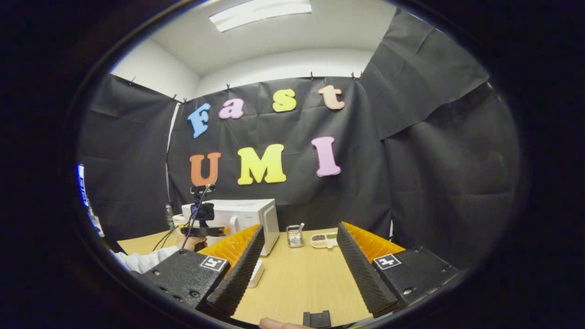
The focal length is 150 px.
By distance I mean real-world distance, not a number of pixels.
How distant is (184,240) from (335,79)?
5.098 ft

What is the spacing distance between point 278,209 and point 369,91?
1.219 metres

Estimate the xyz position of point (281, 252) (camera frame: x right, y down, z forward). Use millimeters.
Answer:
(-49, 446, 551)

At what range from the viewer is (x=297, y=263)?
0.447 meters

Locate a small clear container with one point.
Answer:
(295,235)

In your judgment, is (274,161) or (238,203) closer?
(238,203)

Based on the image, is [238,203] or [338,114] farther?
[338,114]

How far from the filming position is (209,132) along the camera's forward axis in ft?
3.536

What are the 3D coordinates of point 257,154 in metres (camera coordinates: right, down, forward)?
(-0.256, -0.088, 1.070)

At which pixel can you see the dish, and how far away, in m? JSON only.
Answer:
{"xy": [324, 240], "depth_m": 0.617}

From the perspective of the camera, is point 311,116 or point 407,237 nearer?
point 407,237

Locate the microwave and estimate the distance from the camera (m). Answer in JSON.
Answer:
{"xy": [249, 212], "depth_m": 0.518}

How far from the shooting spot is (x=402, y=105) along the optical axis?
23.50 inches

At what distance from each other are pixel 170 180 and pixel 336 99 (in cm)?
157.1

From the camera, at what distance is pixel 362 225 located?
2.783 feet

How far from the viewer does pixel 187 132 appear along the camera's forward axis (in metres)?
1.030

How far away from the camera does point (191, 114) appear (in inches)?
41.30

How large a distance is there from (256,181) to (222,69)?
1919mm

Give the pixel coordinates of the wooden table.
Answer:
[302,279]

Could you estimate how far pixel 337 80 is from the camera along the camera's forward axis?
1.064 meters

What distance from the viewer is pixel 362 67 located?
1262 mm
